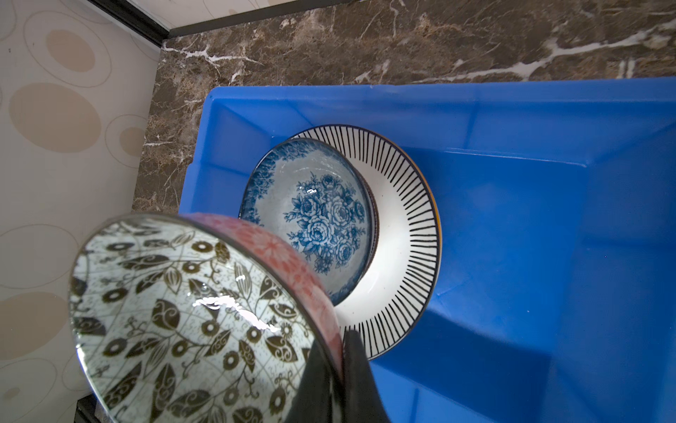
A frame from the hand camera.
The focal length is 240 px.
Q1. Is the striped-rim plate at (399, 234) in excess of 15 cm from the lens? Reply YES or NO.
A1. YES.

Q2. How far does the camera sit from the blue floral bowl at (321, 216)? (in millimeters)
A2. Approx. 218 mm.

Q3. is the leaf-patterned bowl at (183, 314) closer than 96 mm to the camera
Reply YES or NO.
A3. NO.

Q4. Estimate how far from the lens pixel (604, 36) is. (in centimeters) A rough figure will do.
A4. Approx. 20 cm.

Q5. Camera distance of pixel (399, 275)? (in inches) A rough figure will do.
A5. Approx. 8 in.

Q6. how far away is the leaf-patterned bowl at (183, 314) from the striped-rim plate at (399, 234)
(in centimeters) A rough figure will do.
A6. Approx. 17 cm.

